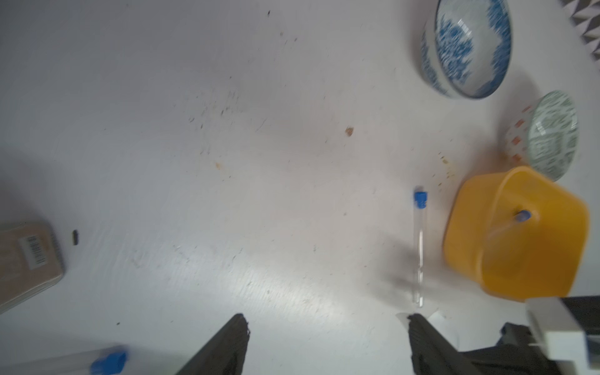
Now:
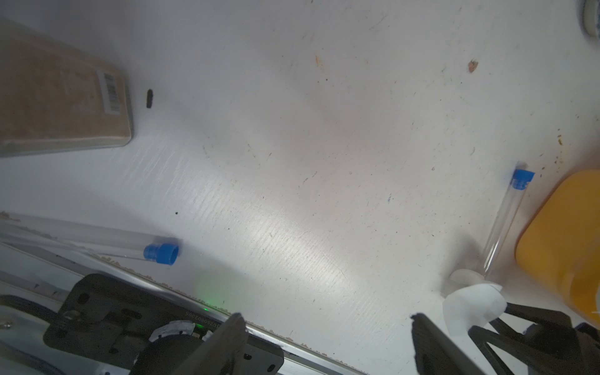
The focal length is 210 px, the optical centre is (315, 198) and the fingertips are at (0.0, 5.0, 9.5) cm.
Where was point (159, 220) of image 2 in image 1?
[102, 334]
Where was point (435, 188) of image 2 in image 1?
[353, 228]
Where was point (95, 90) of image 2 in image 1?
[19, 256]
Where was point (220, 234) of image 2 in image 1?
[164, 328]
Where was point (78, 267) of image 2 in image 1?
out of view
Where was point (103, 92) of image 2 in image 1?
[27, 254]
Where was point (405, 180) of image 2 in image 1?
[323, 230]
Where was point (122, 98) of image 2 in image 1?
[47, 247]
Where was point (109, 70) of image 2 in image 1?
[31, 233]
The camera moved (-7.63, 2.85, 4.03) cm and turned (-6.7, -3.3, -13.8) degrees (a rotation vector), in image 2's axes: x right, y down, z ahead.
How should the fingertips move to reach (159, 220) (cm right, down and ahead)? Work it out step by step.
In image 1: (102, 334)
Lens distortion: small
Without the rotation = (102, 334) rotated by (6.7, 3.3, 13.8) degrees = (114, 249)
Disparity in x = 114 - 159 = -45 px
Pixels from centre = 114 - 315 = -201 px
Depth = (focal length × move right - pixels from centre × move ahead) / disparity = (210 × (-7.63) - (-201) × 4.03) / (-45) = (-1602.3 - (-810.03)) / (-45) = -792.27 / (-45) = 17.6 cm
Right of the camera = (x - centre x) × depth / focal length = (159 - 315) × 17.6 / 210 = -13.1 cm
Down from the camera = (y - centre y) × depth / focal length = (220 - 198) × 17.6 / 210 = 1.8 cm
Offset = (right, down, depth) - fingertips = (-13.1, 1.8, 17.6) - (0.0, 5.0, 9.5) = (-13.1, -3.2, 8.1) cm
Between the fingers? no
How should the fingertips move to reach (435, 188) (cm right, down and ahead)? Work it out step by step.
In image 1: (353, 228)
Lens distortion: small
Without the rotation = (353, 228) rotated by (6.7, 3.3, 13.8) degrees = (360, 213)
Disparity in x = 360 - 435 = -75 px
Pixels from centre = 360 - 315 = 45 px
Depth = (focal length × move right - pixels from centre × move ahead) / disparity = (210 × (-7.63) - 45 × 4.03) / (-75) = (-1602.3 - 181.35) / (-75) = -1783.65 / (-75) = 23.8 cm
Right of the camera = (x - centre x) × depth / focal length = (435 - 315) × 23.8 / 210 = 13.6 cm
Down from the camera = (y - centre y) × depth / focal length = (188 - 198) × 23.8 / 210 = -1.1 cm
Offset = (right, down, depth) - fingertips = (13.6, -1.1, 23.8) - (0.0, 5.0, 9.5) = (13.6, -6.1, 14.3) cm
Between the fingers? no
